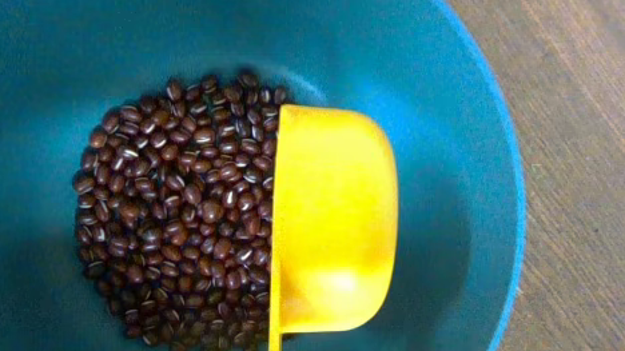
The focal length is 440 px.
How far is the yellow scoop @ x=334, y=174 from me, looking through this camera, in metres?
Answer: roughly 0.104 m
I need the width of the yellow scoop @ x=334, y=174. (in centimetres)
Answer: roughly 3.1 cm
